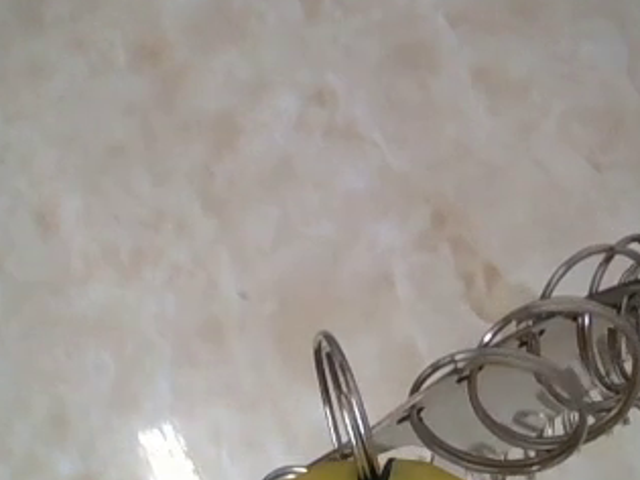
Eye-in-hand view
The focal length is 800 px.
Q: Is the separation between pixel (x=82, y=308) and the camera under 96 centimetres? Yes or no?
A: yes
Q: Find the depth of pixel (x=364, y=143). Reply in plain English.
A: Seen from the camera, pixel (x=364, y=143) lies at a depth of 40.0 centimetres.
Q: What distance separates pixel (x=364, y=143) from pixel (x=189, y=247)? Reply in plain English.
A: From pixel (x=364, y=143) to pixel (x=189, y=247) it is 10.3 centimetres.
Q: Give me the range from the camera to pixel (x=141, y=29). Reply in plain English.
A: Along the camera's viewing axis, pixel (x=141, y=29) is 47.5 centimetres out.
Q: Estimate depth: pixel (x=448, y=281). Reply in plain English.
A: Pixel (x=448, y=281) lies at roughly 36.1 centimetres from the camera.
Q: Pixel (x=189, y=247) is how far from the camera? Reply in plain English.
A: Seen from the camera, pixel (x=189, y=247) lies at a depth of 41.1 centimetres.
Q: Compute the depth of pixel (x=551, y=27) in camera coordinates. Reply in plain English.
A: The distance from the camera to pixel (x=551, y=27) is 38.8 centimetres.
